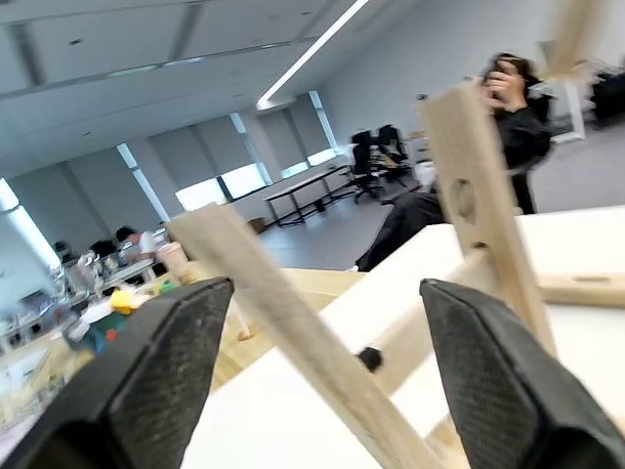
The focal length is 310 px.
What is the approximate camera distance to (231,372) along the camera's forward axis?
47.1cm

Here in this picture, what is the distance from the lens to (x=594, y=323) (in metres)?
0.28

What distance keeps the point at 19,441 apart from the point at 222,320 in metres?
0.05

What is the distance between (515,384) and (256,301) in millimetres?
74

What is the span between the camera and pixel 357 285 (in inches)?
21.63

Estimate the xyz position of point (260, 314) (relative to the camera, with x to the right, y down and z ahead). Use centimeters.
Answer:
(-1.8, 2.7, 10.4)

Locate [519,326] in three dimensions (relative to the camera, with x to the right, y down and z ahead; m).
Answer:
(0.043, 0.019, 0.063)

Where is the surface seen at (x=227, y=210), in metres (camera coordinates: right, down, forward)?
(-0.028, -0.008, 0.103)

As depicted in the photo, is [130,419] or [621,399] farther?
[621,399]

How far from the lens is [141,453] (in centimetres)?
5.3

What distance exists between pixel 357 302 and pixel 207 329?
0.43 m

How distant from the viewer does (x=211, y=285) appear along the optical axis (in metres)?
0.09

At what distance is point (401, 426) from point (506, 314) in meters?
0.08

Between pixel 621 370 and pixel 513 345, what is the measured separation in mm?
280

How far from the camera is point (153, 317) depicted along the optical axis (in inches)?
2.62

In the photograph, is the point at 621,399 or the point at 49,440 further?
the point at 621,399

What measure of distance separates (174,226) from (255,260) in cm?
2.9

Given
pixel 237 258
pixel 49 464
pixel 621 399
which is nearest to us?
pixel 49 464

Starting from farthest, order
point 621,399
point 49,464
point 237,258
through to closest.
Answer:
1. point 621,399
2. point 237,258
3. point 49,464

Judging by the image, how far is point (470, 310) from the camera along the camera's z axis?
6.7 centimetres

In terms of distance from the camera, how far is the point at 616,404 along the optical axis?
0.21m

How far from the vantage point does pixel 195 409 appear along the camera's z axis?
74 millimetres

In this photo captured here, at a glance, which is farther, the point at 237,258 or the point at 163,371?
the point at 237,258
